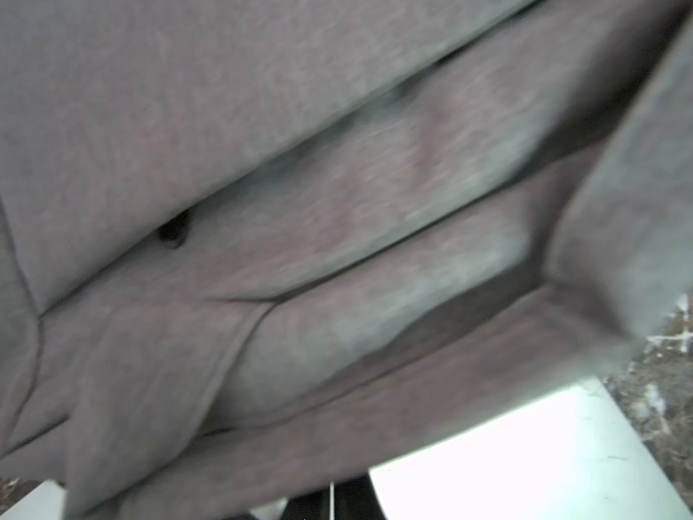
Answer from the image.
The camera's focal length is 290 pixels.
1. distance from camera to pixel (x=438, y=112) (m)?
about 0.067 m
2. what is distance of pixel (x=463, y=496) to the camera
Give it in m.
about 0.169 m
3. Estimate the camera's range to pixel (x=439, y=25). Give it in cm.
about 6.6 cm
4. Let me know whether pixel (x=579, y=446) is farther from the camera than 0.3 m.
no
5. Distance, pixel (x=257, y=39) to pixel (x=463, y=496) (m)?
about 0.222 m
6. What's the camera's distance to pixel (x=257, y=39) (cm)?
about 7.6 cm
